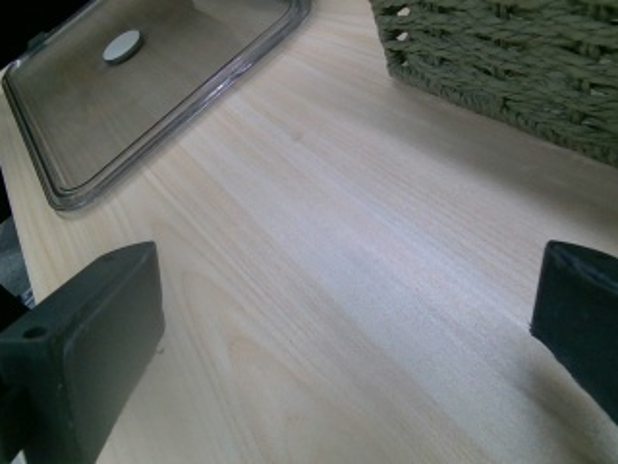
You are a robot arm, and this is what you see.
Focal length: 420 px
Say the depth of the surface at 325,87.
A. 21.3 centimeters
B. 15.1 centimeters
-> A
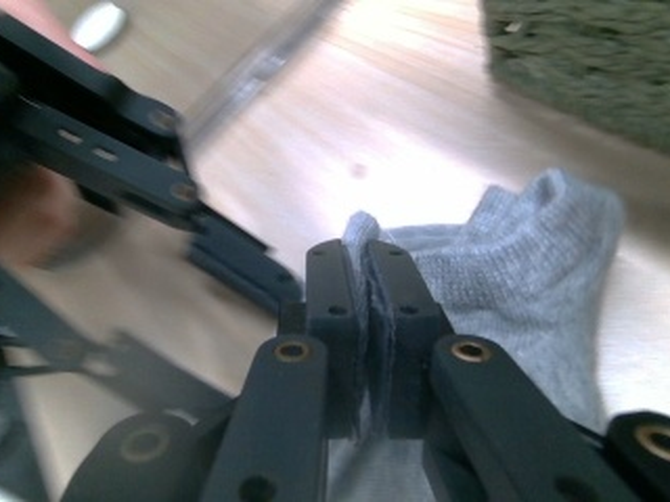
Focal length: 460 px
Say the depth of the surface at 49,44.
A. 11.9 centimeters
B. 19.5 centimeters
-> A
